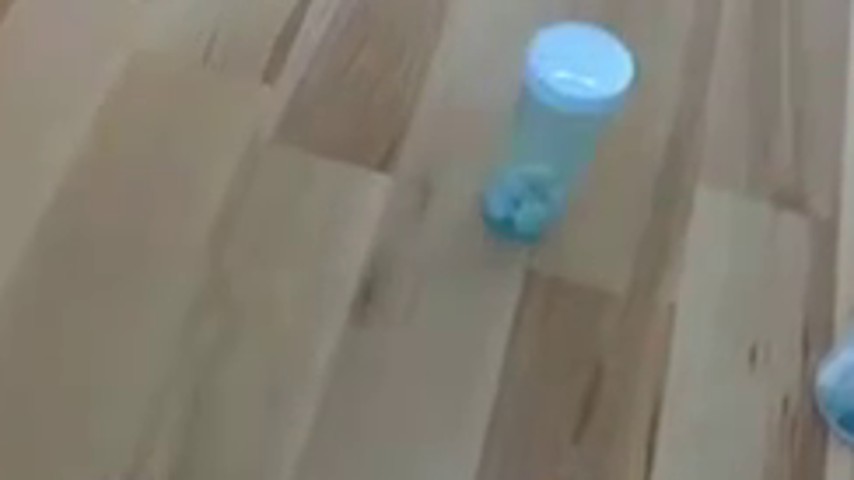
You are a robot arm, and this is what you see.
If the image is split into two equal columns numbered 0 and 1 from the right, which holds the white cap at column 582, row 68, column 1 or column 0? column 0
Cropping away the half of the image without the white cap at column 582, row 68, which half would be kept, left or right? right
